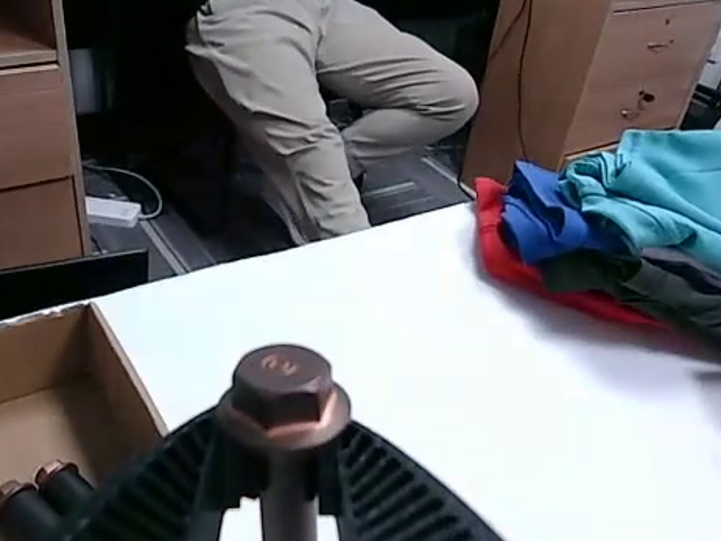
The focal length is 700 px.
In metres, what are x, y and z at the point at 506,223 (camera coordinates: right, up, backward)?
(0.105, 0.033, -0.515)

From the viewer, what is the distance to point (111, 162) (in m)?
2.03

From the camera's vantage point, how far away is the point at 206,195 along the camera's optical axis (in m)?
2.00

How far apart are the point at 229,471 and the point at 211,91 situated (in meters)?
1.56

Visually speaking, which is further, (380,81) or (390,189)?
(390,189)

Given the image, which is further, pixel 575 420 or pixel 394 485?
pixel 575 420

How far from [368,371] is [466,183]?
1939 mm

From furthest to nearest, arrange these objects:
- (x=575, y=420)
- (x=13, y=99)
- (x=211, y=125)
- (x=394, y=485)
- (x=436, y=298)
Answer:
1. (x=211, y=125)
2. (x=13, y=99)
3. (x=436, y=298)
4. (x=575, y=420)
5. (x=394, y=485)

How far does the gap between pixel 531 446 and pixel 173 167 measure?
1.86 meters

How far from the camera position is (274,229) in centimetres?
188.7

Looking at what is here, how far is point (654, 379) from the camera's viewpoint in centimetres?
45.7

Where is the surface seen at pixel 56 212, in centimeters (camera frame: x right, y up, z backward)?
(-52.3, 10.0, -118.9)

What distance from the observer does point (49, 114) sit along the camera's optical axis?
107.2 centimetres

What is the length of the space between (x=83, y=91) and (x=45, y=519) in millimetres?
1804

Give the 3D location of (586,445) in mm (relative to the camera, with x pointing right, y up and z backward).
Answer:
(128, -99, -406)

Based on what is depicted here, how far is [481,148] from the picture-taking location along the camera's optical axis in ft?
7.24

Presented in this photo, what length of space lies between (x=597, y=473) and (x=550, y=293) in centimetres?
14.5

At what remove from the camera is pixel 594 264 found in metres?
0.47

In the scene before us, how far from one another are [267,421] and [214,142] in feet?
6.95

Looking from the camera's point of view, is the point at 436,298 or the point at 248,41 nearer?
the point at 436,298

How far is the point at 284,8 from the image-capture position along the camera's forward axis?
5.074 ft

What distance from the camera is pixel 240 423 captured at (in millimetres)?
117

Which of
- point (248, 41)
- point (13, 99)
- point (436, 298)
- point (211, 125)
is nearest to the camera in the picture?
point (436, 298)
